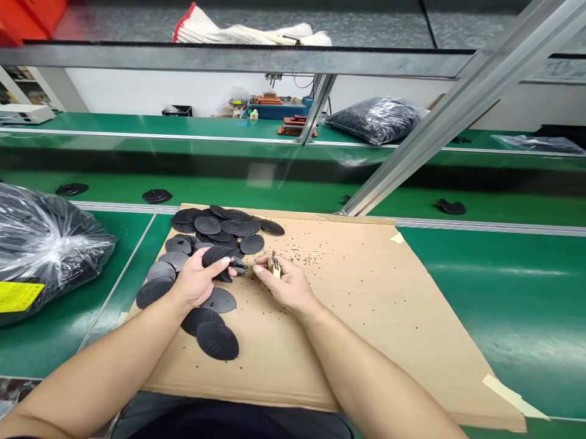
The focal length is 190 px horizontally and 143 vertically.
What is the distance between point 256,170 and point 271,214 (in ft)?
3.819

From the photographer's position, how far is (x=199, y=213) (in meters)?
0.437

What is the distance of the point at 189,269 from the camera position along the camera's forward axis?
26.3cm

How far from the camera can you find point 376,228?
573mm

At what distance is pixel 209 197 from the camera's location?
990 mm

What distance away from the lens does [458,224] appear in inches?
21.74

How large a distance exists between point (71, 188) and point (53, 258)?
417 millimetres

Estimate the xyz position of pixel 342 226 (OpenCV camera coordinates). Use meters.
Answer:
(0.115, 0.024, 0.550)

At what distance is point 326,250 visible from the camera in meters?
0.483

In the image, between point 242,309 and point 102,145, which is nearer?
point 242,309

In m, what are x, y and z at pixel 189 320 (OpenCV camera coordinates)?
(-0.161, 0.218, 0.276)

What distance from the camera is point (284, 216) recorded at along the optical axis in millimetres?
528

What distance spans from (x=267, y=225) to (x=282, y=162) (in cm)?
124.9

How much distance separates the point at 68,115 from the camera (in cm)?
143.1

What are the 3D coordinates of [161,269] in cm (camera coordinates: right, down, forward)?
(-24.3, 12.8, 30.8)

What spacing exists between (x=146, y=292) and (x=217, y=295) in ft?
0.413

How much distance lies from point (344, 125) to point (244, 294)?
118.8 centimetres

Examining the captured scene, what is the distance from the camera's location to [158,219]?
415mm

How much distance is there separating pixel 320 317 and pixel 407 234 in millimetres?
383
